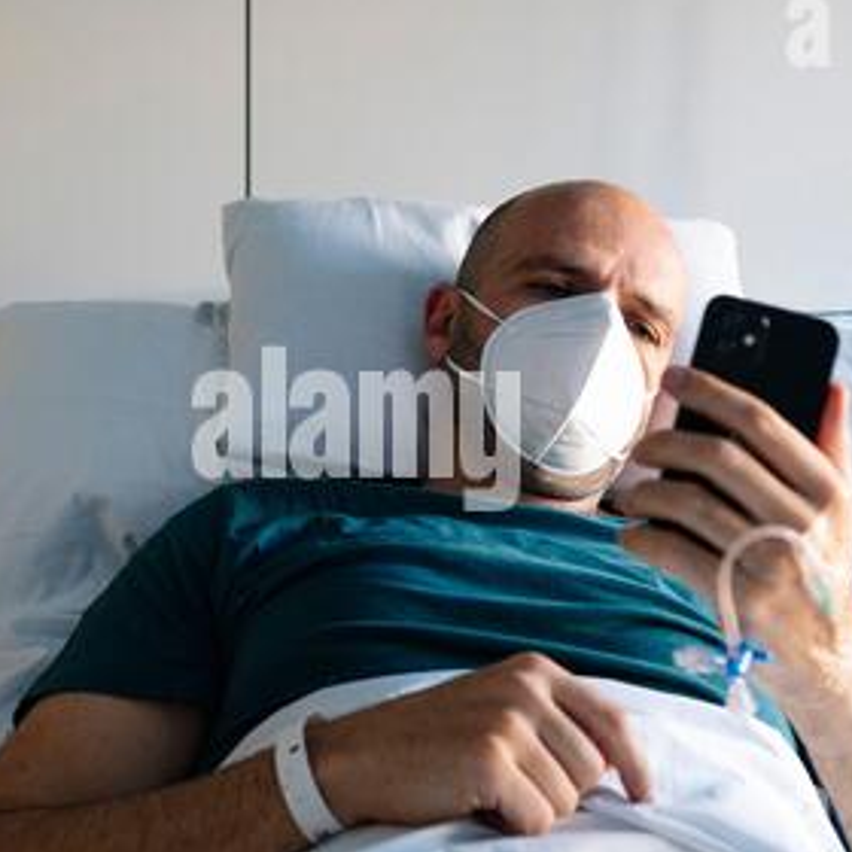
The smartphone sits 1.30 m from the camera.
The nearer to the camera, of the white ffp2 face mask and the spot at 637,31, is the white ffp2 face mask.
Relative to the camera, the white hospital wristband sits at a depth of 1.46 m.
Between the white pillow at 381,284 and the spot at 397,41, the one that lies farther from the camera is the spot at 397,41.
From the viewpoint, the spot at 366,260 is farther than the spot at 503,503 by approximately 0.28 m.
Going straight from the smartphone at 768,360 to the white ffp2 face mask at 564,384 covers 0.37 m.
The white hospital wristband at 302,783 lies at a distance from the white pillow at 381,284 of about 0.71 m.
